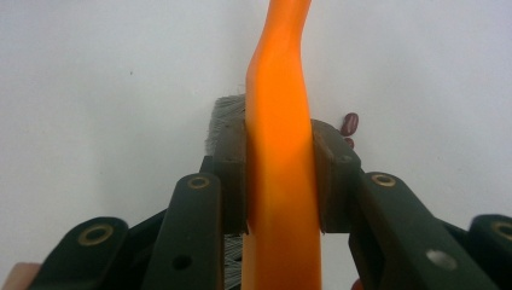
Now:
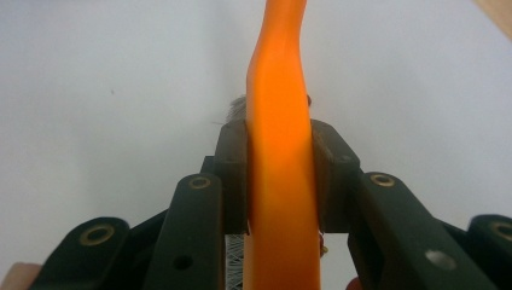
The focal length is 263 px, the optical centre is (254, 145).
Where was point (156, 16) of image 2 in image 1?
out of view
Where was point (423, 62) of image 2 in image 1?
[467, 49]
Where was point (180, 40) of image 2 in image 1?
[201, 19]
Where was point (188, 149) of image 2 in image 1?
[206, 132]
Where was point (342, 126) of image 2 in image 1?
[374, 115]
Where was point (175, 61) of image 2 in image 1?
[195, 40]
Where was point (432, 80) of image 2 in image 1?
[478, 69]
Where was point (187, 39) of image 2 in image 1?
[209, 18]
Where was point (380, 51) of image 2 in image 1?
[419, 37]
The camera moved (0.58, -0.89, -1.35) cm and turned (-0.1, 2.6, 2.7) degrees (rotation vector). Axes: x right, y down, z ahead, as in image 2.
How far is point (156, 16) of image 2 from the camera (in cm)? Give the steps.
In image 1: out of view, so can't triangulate
Depth ≈ 20.2 cm
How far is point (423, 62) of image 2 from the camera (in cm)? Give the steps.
In image 1: (467, 49)
Lens distortion: small
Without the rotation = (467, 49) rotated by (0.1, -2.6, -2.7) degrees = (444, 42)
Shift in x = 444 - 423 = 21 px
Pixels from centre = 444 - 254 = 190 px
Depth = (focal length × move right - pixels from centre × move ahead) / shift = (263 × 0.58 - 190 × (-1.35)) / 21 = (152.54 - (-256.5)) / 21 = 409.04 / 21 = 19.5 cm
